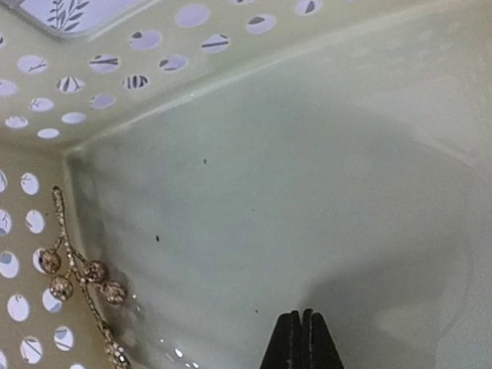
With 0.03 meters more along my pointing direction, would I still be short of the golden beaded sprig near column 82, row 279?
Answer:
no
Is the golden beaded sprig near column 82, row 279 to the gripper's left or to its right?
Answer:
left
